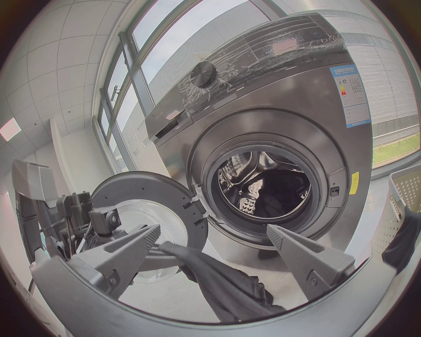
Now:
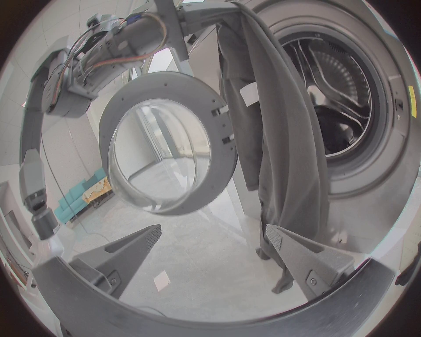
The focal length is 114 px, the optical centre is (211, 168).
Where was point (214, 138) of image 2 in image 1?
[188, 224]
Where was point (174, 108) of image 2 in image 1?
[154, 207]
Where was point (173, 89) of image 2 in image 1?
[150, 192]
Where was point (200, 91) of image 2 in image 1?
[172, 192]
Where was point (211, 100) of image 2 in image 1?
[182, 198]
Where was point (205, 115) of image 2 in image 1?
[178, 209]
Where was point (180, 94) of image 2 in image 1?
[157, 195]
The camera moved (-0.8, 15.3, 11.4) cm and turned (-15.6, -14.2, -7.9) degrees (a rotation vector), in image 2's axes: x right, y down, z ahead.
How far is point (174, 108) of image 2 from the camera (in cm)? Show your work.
Same point in image 1: (154, 207)
Lens distortion: too large to triangulate
Estimated depth ≈ 25.4 cm
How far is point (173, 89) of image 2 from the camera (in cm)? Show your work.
Same point in image 1: (150, 192)
Lens distortion: too large to triangulate
Estimated depth ≈ 23.5 cm
